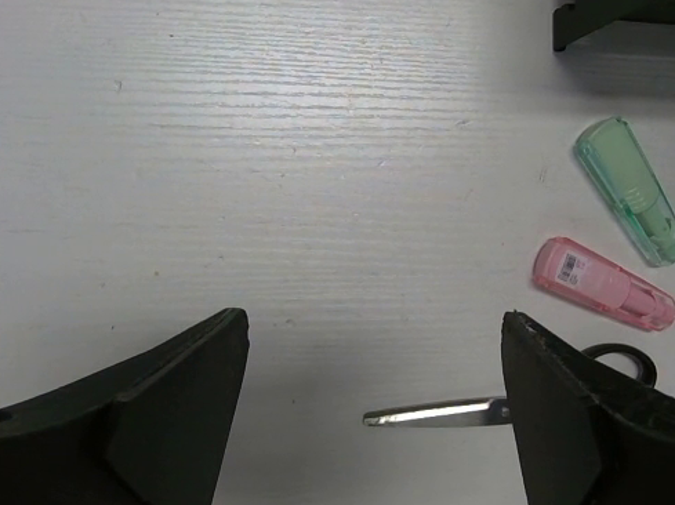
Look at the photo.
For the fingers to line up with the scissors, the hand should shift 5.5 centimetres to the right.
Along where the gripper points, the separation between its tips and the scissors is 3.4 centimetres.
